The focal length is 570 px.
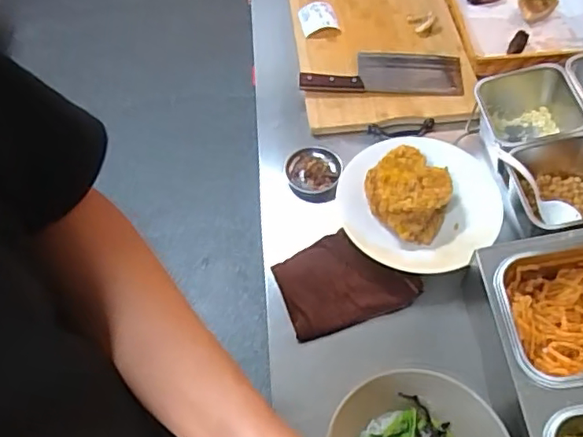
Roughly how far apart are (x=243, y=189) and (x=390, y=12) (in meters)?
0.91

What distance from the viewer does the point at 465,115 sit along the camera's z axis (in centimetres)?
96.9

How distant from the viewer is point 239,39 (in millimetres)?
2068

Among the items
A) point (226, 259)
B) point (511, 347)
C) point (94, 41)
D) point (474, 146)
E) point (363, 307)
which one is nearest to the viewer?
point (511, 347)

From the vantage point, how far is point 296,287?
2.728 feet

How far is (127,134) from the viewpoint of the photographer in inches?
87.87

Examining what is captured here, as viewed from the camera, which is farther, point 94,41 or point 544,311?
point 94,41

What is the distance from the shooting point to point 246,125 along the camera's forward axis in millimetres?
1971

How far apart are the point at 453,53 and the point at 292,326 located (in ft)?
1.95

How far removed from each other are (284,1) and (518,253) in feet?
2.72

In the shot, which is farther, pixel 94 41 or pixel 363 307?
pixel 94 41

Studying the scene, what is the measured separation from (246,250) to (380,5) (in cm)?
90.4

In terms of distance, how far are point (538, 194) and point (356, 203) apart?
0.866 ft

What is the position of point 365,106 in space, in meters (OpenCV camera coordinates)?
(0.130, -0.198, 1.007)

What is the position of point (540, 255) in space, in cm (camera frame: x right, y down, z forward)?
(31.0, 4.6, 71.1)

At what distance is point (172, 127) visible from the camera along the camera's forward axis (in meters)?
2.19

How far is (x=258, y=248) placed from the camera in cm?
177.4

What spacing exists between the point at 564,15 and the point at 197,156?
53.28 inches

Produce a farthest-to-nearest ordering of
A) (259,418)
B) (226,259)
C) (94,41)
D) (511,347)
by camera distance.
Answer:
(94,41)
(226,259)
(511,347)
(259,418)

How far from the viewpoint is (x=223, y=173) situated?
1.99 m

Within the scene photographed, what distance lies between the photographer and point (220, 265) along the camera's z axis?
1.81m

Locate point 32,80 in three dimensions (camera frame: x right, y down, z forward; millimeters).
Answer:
(-180, -96, 401)
